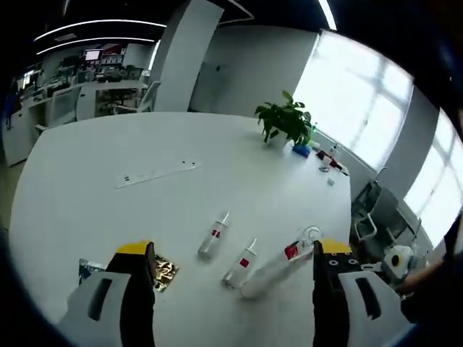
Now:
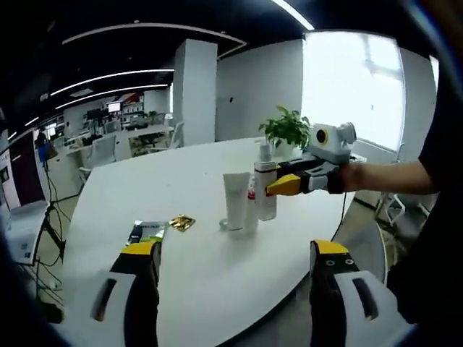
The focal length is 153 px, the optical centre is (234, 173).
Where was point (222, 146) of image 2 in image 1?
[203, 120]
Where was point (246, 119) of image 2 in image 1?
[227, 93]
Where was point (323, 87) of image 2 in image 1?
[322, 86]
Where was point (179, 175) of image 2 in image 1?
[144, 158]
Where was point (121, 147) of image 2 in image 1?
[84, 101]
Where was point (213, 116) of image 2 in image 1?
[193, 82]
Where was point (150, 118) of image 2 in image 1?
[125, 71]
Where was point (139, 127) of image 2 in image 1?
[112, 80]
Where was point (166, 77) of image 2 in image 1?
[155, 33]
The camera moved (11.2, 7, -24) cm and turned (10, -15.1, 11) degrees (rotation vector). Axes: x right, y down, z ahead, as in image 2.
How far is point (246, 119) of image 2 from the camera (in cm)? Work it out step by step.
In image 1: (227, 93)
Lens distortion: too large to triangulate
Estimated depth ≈ 328.4 cm
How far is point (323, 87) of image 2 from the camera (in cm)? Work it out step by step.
In image 1: (322, 86)
Lens distortion: too large to triangulate
Estimated depth ≈ 187.7 cm
